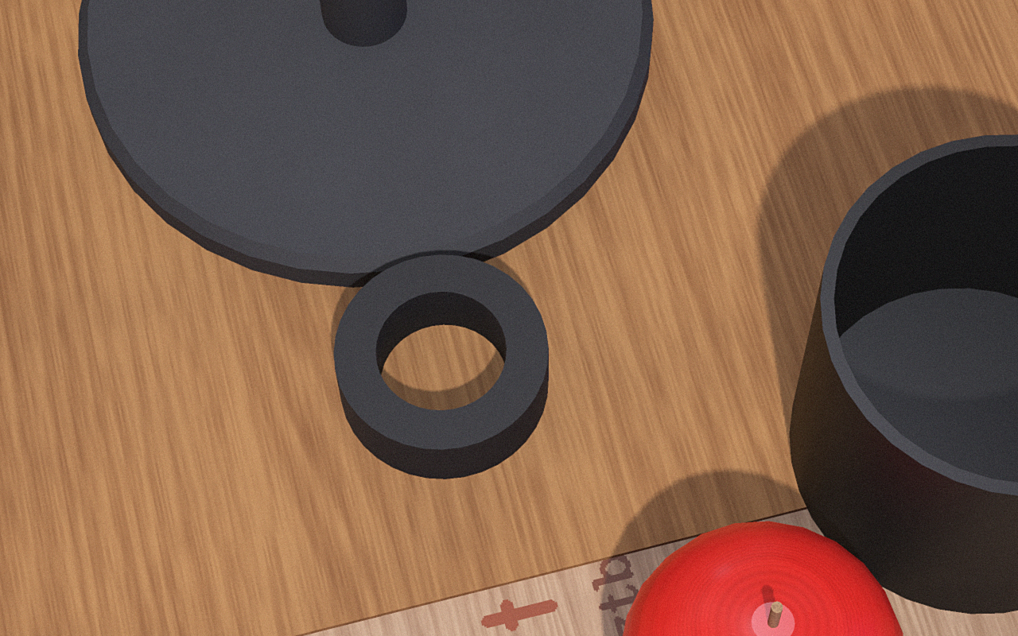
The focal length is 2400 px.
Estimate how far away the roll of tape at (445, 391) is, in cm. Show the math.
Physical size ≈ 5.5 cm
Edge pixels: (431, 256), (454, 477)
Apparent size = sqrt((454 - 431)^2 + (477 - 256)^2) = 222 px
Distance from the camera = focal length * physical size / apparent size = 2400 * 5.5 / 222 = 59.5 cm
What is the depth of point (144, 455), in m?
0.596
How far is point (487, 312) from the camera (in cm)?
59.3
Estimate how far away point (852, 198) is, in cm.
62.4
